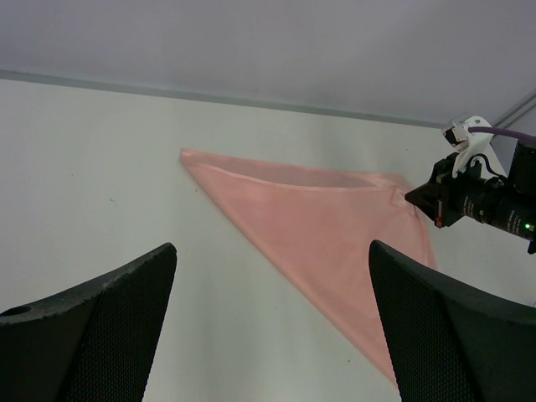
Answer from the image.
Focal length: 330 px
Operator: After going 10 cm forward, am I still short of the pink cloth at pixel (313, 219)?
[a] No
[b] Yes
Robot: b
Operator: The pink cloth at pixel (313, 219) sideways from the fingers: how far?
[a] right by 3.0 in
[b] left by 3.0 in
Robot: a
